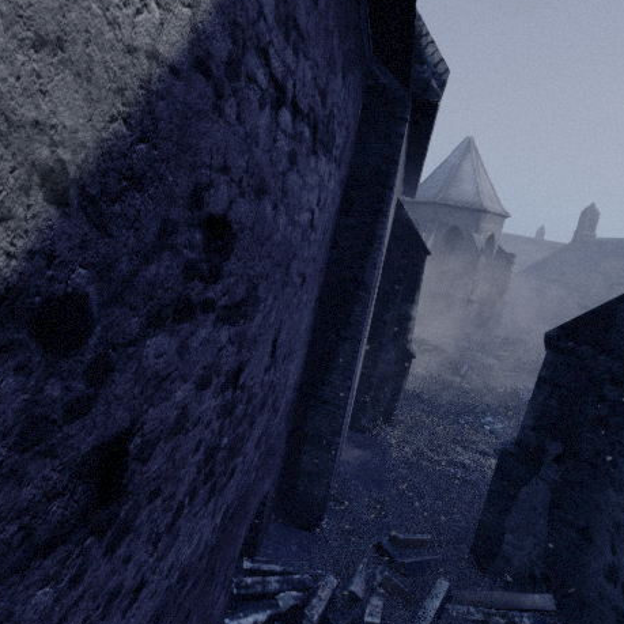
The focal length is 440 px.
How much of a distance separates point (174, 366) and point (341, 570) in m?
5.50

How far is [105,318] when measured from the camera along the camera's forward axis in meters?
1.39

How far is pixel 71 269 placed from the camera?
3.91 ft

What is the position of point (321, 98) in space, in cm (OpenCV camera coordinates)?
(8, -177, 353)

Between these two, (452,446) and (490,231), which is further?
(490,231)

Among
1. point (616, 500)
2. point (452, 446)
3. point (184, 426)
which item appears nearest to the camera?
point (184, 426)

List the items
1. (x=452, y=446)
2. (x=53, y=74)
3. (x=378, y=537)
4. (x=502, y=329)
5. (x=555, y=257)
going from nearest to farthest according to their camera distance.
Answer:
(x=53, y=74) < (x=378, y=537) < (x=452, y=446) < (x=502, y=329) < (x=555, y=257)

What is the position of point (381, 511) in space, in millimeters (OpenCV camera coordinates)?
(1235, 3524, 7840)

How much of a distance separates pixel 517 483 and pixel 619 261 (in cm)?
3786

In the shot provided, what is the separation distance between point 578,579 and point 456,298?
71.4 feet

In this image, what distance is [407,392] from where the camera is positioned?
13.8 metres

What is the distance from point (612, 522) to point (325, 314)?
4.45m

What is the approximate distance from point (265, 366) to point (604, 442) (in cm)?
475

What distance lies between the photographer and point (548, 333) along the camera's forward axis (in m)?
5.89

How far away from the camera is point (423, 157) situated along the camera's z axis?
9564 mm

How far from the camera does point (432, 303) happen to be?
2672 centimetres

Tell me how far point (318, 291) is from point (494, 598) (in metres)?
4.84

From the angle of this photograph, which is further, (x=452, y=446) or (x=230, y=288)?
(x=452, y=446)

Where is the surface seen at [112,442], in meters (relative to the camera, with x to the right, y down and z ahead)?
(-0.72, 0.47, 1.60)

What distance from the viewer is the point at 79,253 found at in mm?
1207

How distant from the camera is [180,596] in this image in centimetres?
280

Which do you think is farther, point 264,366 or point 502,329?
point 502,329

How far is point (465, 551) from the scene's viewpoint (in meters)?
6.97
